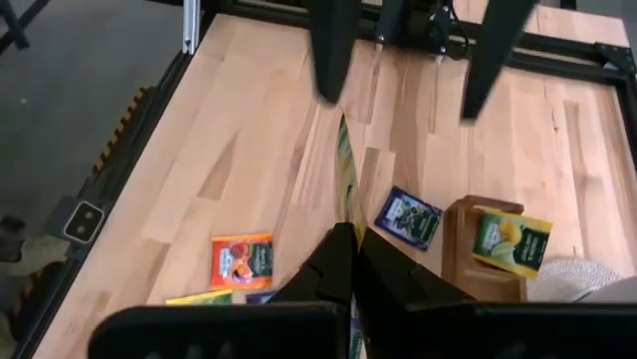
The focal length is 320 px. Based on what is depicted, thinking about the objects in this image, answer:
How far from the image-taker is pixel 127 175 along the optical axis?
44.4 cm

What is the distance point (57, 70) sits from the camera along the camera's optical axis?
5.103ft

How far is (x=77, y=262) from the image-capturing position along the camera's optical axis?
390mm

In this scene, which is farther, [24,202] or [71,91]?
[71,91]

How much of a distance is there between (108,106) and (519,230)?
1713 millimetres

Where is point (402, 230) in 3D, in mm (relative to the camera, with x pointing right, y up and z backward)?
(102, -65, -425)

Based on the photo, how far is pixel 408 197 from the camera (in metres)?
0.446

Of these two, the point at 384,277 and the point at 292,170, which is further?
the point at 292,170

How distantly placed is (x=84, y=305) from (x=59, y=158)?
1.328 m

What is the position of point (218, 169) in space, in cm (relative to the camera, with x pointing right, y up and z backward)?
(-15.2, 1.8, -45.5)

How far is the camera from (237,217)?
0.426 meters

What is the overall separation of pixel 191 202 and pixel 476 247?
1.225ft

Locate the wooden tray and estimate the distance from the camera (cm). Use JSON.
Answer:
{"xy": [458, 248], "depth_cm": 37.6}

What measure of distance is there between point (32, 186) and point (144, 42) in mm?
870

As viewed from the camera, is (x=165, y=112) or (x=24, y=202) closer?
(x=165, y=112)

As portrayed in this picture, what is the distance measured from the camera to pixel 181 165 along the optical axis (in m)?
0.456

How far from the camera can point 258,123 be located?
492 mm

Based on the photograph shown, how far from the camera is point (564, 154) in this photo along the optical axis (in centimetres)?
49.1
